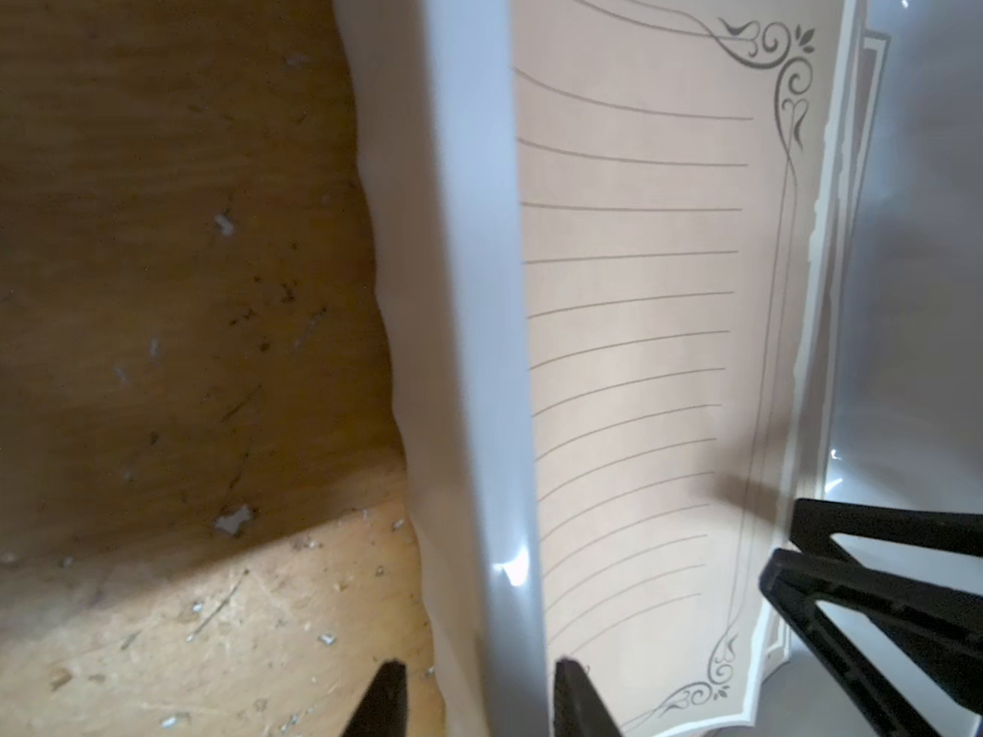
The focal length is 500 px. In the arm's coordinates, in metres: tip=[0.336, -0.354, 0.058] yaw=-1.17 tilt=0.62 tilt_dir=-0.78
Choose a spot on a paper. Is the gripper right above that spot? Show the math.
Paper: at (683, 62)
Spot straight below the gripper: (470, 683)
Gap right in the image ≈ 0.079 m
Gap up in the image ≈ 0.119 m
Image right, in the arm's axes = (cos(yaw), sin(yaw)) = (cos(-1.17), sin(-1.17)) = (0.390, -0.921)
Image up, in the arm's axes = (-sin(yaw), cos(yaw)) = (0.921, 0.390)
Move = gap right · image right + gap up · image up = 0.079 · (0.390, -0.921) + 0.119 · (0.921, 0.390) = (0.140, -0.026) m
New position = tip + move = (0.336, -0.354) + (0.140, -0.026) = (0.476, -0.380) m
Length of the move = √(0.140² + (-0.026)²) = 0.142 m
Lined up (within 0.02 m)? 0.142 ≥ 0.02, so no
